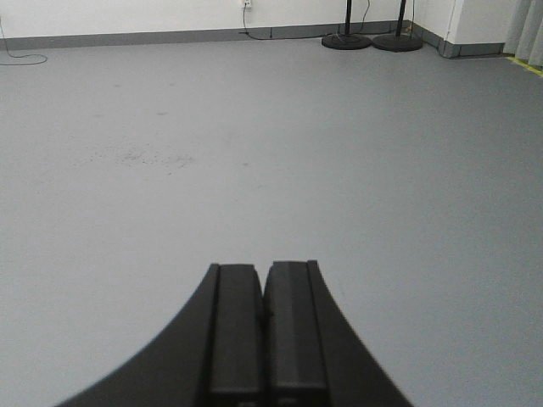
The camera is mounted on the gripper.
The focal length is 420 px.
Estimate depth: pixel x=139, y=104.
2.403 metres from the camera.

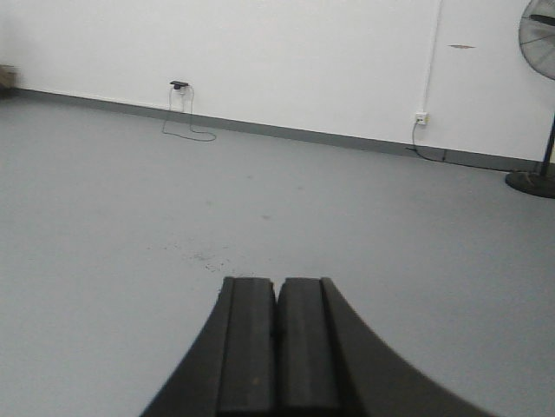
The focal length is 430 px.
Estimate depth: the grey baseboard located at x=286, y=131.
3.480 metres from the camera.

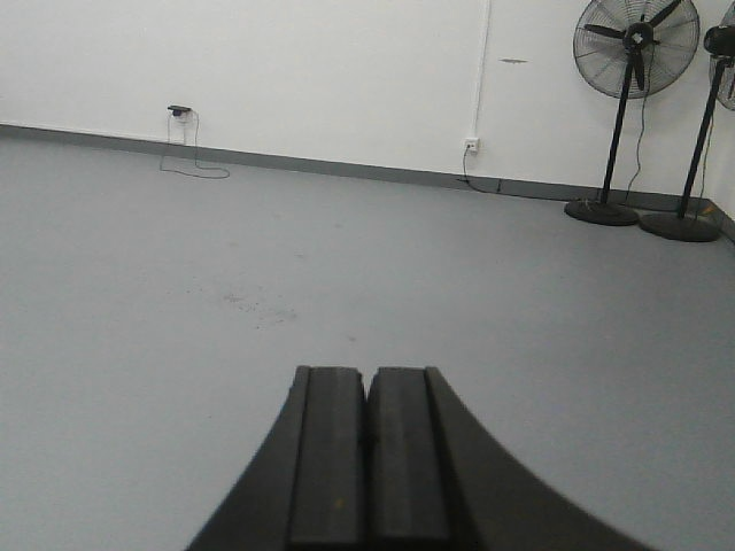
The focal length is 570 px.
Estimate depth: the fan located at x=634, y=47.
2.894 metres from the camera.

